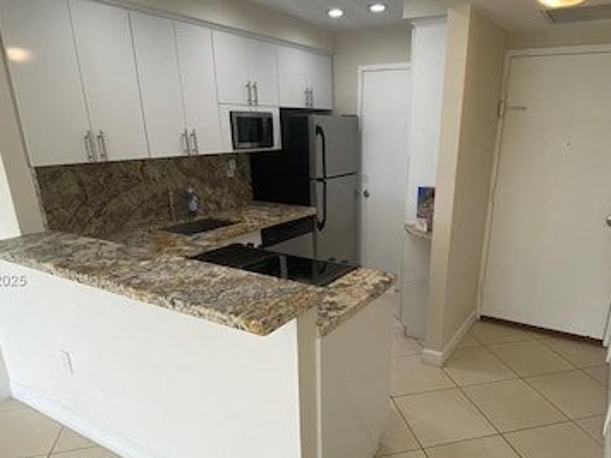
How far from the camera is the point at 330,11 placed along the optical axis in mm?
3525

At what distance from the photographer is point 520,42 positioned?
9.77ft

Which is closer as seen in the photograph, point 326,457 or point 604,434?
point 326,457

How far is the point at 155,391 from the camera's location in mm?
1814

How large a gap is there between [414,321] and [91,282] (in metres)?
2.27

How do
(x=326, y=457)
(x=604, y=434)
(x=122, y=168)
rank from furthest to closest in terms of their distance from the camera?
(x=122, y=168) > (x=604, y=434) > (x=326, y=457)

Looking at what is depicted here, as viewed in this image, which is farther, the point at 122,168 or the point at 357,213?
the point at 357,213

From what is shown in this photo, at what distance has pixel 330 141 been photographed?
3820 millimetres

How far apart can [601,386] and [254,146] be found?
2906 mm

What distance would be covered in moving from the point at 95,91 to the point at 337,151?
1.90 m

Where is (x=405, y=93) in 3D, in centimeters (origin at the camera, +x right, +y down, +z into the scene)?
(91, -117, 400)

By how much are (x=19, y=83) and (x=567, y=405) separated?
326 centimetres

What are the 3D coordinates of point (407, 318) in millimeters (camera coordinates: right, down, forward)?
(783, 679, 3217)

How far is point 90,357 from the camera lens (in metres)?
2.04

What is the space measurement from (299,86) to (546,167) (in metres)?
2.10

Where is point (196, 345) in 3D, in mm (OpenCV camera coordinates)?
(-378, 425, 1601)

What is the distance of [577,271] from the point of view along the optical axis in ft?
9.75

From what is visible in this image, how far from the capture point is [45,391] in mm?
2415

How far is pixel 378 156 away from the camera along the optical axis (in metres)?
4.18

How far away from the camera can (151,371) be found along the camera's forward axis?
1.79 m

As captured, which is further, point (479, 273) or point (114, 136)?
point (479, 273)

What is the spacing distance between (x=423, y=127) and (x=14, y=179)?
7.30ft

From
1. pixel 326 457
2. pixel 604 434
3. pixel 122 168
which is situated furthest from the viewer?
pixel 122 168
